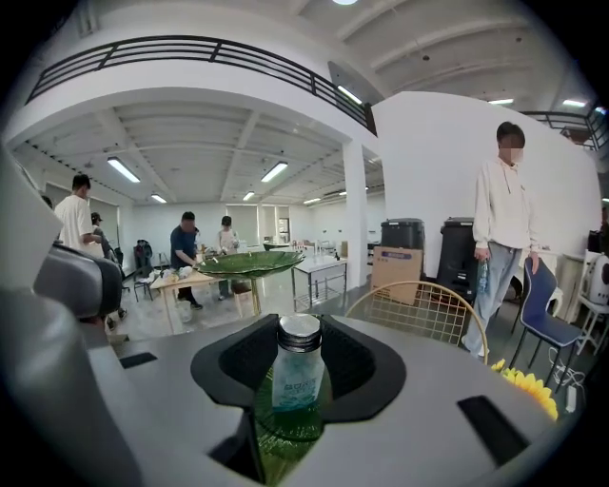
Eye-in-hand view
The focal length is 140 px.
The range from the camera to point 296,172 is 3.77m.
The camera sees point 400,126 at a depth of 1.90m.
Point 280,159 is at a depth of 2.85m.
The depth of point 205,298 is 2.45m.
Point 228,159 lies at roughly 2.62m from the camera.
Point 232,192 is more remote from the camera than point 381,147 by 2.53m.
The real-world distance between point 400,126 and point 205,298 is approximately 4.96m.
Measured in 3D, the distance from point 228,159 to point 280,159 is 1.11m.
